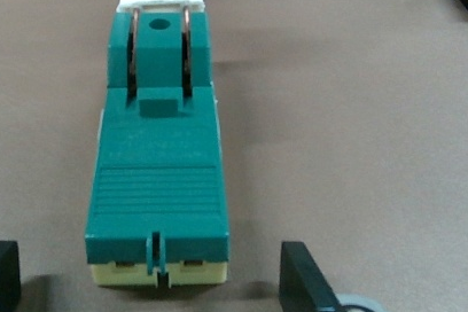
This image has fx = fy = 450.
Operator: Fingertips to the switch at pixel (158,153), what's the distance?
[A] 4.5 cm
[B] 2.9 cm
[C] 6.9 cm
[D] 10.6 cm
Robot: A
